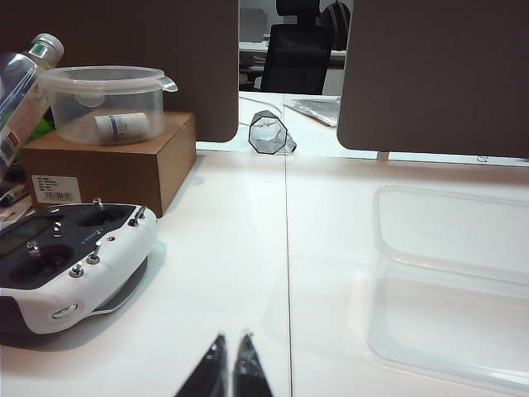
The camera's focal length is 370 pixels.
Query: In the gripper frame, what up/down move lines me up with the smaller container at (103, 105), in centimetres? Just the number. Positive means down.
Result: 4.3
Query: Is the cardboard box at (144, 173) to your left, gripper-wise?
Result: Yes.
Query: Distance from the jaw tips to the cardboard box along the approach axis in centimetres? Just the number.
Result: 36.2
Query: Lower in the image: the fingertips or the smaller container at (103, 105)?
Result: The fingertips.
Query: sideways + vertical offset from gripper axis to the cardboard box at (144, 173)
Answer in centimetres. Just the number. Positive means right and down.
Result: [-15.4, 12.0]
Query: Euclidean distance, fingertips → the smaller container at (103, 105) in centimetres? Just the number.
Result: 44.2
